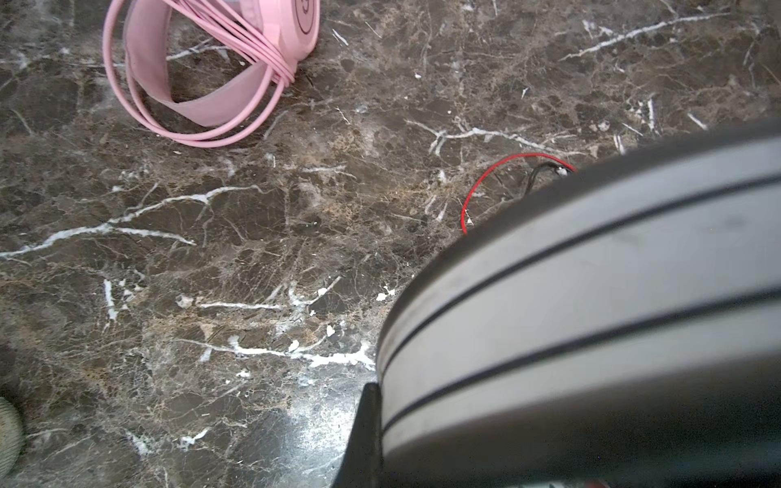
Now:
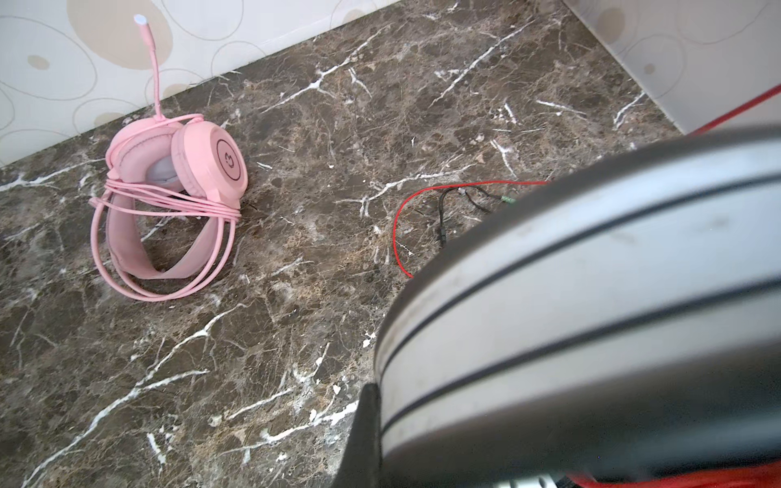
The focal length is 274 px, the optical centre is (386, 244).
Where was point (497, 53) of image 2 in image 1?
[667, 32]
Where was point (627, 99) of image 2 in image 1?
out of view
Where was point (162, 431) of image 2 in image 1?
[123, 285]
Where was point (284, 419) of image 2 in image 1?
[260, 336]
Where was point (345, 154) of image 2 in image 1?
[439, 69]
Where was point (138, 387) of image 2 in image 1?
[111, 224]
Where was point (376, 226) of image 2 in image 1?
[443, 171]
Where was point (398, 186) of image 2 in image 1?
[486, 136]
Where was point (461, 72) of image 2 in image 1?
[614, 36]
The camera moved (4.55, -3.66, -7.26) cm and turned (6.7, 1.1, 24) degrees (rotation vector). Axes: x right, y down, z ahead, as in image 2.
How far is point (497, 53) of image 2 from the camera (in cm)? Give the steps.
In image 1: (667, 32)
Lens distortion: small, but non-square pixels can throw off triangulation
Depth by eye ≈ 49.2 cm
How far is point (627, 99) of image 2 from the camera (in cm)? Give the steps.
In image 1: out of view, so can't triangulate
Depth by eye ≈ 46.9 cm
